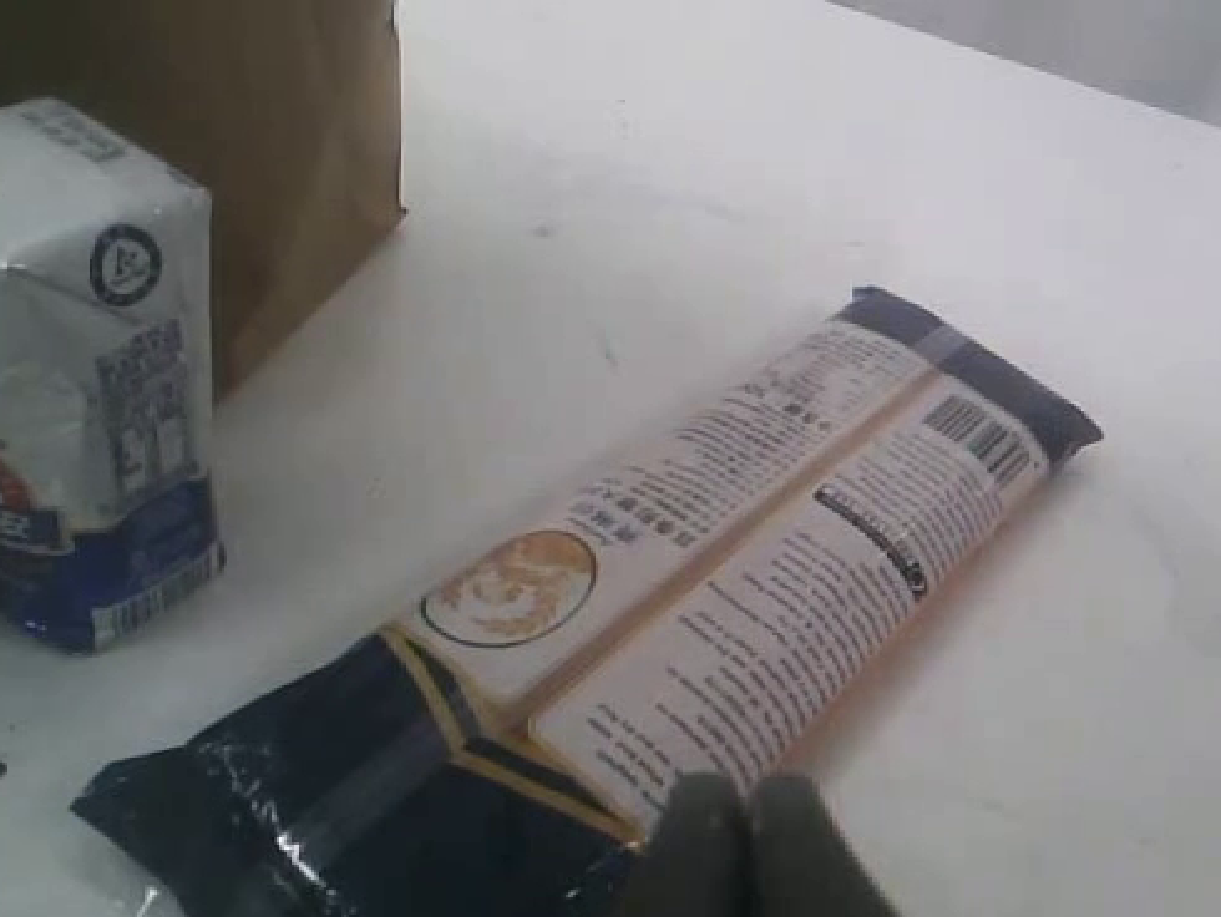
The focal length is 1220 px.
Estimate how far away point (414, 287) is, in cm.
40.6
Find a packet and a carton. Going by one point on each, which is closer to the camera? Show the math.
Packet: at (679, 626), depth ≈ 29.1 cm
Carton: at (66, 375), depth ≈ 23.1 cm
Depths: 23.1 < 29.1
Answer: carton
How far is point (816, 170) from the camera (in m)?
0.536
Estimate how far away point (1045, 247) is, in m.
0.538
